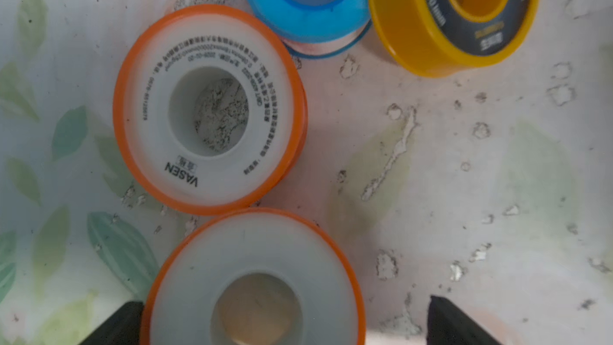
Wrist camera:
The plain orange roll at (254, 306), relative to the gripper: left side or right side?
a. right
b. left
b
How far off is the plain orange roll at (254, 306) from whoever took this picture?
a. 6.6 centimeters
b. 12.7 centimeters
b
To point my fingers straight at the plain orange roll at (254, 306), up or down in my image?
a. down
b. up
a
